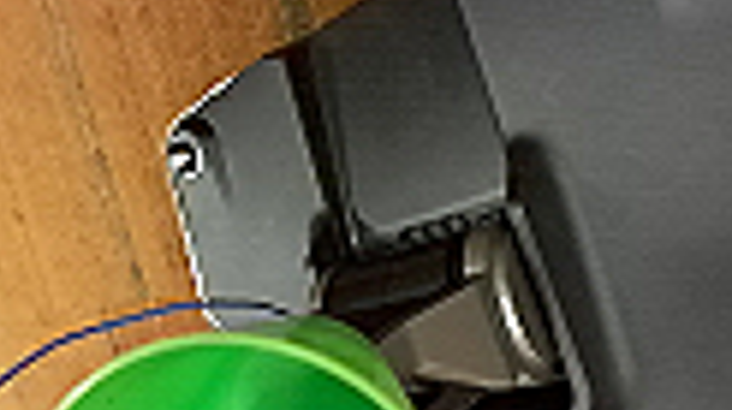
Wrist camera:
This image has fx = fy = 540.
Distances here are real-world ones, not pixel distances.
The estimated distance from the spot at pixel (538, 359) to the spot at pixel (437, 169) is 19.9 centimeters.
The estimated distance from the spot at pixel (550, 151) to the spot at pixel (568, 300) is 11.2 centimeters.
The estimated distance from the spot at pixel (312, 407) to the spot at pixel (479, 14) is 36.7 centimeters.
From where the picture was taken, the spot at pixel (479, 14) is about 44.4 centimeters away.
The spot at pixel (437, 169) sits 50.3 centimeters from the camera.
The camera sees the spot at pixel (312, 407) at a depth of 16.7 centimeters.
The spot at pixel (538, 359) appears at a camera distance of 37.1 centimeters.
